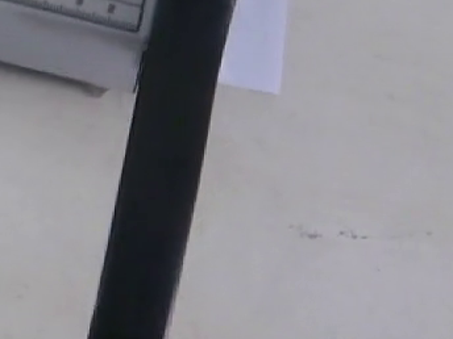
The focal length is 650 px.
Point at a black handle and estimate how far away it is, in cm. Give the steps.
Position in the image: (171, 116)
Edge pixels: (124, 169), (197, 184)
Size in pixels = sqrt((197 - 124)**2 + (184 - 169)**2) = 75 px
True size ~ 1.8 cm
Distance from the camera = focal length * true size / size in pixels = 650 * 1.8 / 75 = 15.6 cm
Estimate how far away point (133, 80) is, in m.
0.224
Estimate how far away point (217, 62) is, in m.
0.168
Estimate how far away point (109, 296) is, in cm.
14.5
